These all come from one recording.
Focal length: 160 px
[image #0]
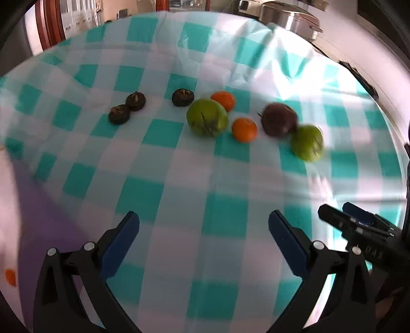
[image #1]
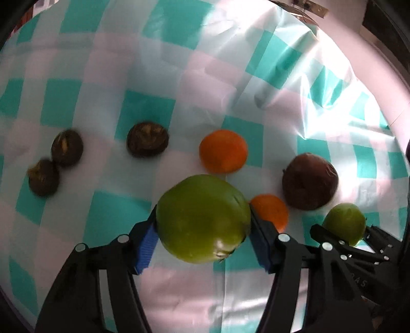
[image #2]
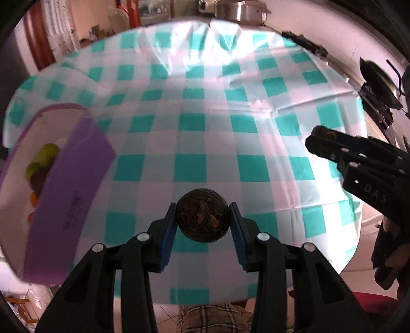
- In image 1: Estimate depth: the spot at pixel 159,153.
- 13.7 cm
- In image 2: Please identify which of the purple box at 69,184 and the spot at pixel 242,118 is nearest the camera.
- The purple box at 69,184
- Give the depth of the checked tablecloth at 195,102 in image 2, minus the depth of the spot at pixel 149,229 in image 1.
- 27.5 cm
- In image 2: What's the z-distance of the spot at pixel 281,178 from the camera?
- 26.7 cm
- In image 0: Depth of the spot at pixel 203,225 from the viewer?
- 18.1 cm
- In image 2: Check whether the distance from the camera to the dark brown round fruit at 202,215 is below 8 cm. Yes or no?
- No
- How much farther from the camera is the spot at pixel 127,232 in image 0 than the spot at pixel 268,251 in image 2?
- 2.5 cm
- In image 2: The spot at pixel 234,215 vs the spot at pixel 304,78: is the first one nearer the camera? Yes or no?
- Yes
